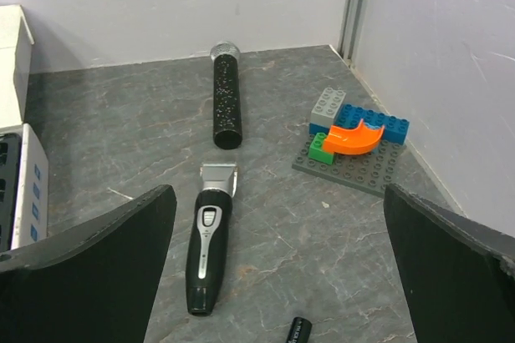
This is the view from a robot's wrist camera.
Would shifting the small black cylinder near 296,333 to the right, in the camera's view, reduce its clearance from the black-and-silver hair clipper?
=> no
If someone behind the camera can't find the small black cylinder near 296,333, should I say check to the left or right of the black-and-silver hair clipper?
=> right
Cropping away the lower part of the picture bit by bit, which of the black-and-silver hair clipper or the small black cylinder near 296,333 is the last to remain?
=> the black-and-silver hair clipper
